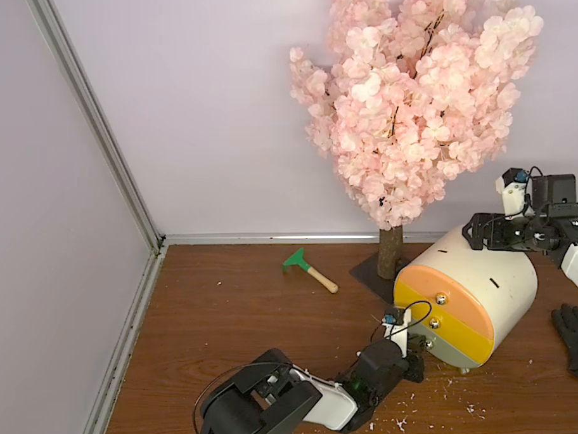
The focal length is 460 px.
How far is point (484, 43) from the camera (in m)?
0.621
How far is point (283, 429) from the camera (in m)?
0.536
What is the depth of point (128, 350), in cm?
104.8
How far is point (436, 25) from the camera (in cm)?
74.6
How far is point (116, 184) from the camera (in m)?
1.090
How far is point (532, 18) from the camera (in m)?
0.607
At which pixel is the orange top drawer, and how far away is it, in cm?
(449, 292), 83.9 cm
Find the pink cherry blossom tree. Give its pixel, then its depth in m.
(416, 74), 0.668 m
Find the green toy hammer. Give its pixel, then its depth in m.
(299, 257), 1.153 m
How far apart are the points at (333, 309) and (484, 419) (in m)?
0.409
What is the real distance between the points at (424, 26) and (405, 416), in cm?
70.5
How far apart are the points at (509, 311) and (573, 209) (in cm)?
22.2
